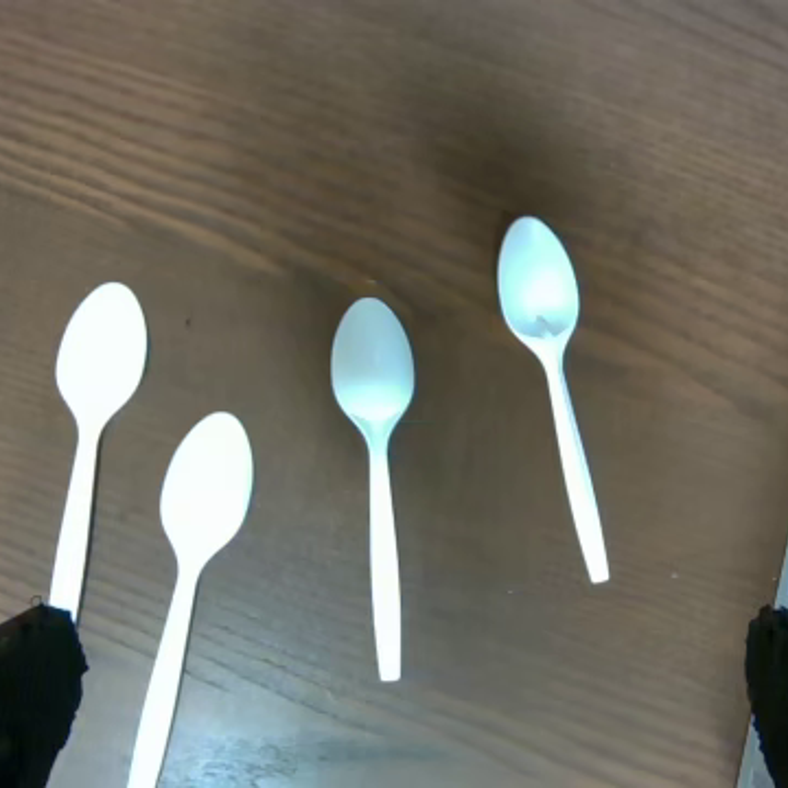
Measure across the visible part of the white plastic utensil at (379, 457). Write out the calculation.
Real size ≈ 17.0 cm
Edge pixels: (366, 298), (398, 680)
Apparent size = √((398 - 366)² + (680 - 298)²) = 383 px
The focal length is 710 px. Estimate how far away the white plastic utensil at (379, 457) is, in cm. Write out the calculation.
Depth = focal length × real size / apparent size = 710 × 17.0 / 383 = 31.5 cm
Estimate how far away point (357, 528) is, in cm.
31.3
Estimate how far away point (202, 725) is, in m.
0.293
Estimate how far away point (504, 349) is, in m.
0.334
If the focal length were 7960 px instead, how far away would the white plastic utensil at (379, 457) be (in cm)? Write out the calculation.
Depth = focal length × real size / apparent size = 7960 × 17.0 / 383 = 353.3 cm
